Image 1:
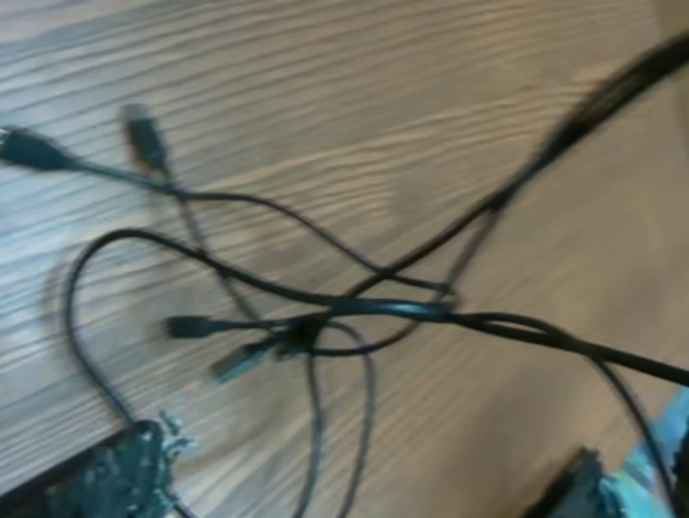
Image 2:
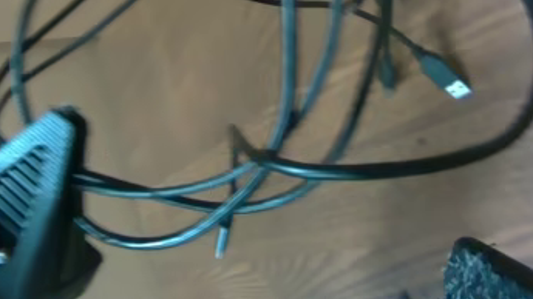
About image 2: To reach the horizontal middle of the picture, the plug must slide left.
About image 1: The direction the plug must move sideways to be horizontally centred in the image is right.
